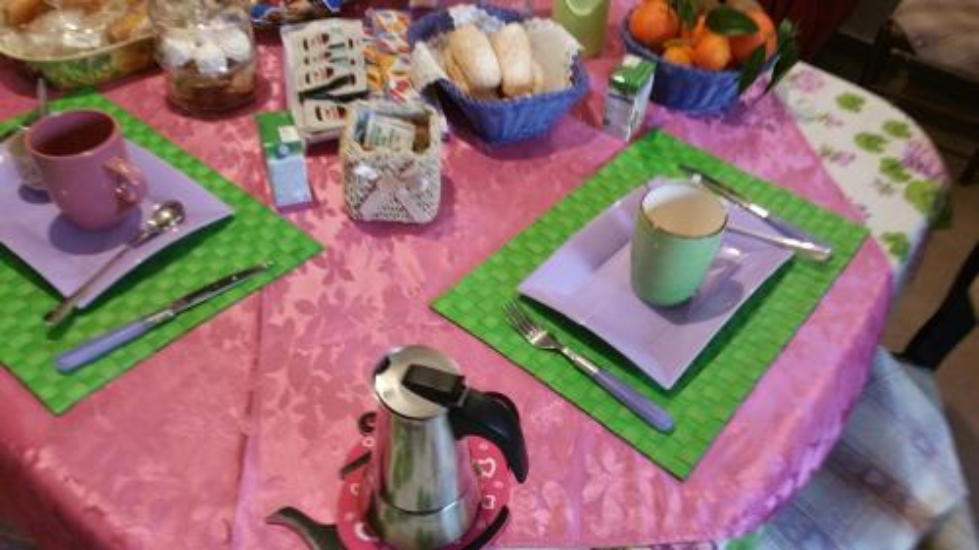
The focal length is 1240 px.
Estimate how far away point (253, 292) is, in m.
1.160
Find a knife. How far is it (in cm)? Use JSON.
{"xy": [151, 321], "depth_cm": 111.1}
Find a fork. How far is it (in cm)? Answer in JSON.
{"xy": [588, 368], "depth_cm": 110.3}
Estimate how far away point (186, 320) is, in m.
1.126
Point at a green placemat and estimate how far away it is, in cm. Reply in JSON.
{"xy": [715, 361], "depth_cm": 112.6}
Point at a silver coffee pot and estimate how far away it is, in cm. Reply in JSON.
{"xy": [431, 449], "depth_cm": 91.7}
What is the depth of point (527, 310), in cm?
115.8
